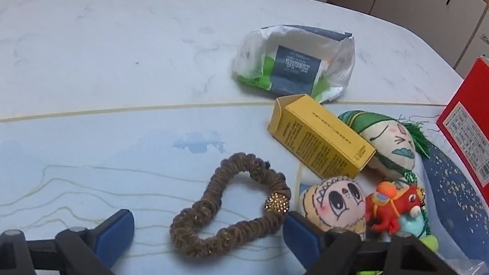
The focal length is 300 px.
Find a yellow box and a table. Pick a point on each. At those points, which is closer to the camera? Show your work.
Yellow box: at (320, 141), depth ≈ 19.3 cm
Table: at (77, 54), depth ≈ 26.2 cm
Comparison: 19.3 < 26.2
Answer: yellow box
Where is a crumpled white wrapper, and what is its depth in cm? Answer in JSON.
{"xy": [297, 63], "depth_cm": 23.7}
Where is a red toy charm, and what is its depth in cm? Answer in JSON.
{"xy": [393, 205], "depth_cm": 17.0}
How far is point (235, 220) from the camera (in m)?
0.175
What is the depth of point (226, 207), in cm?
18.1
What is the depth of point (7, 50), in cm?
25.4
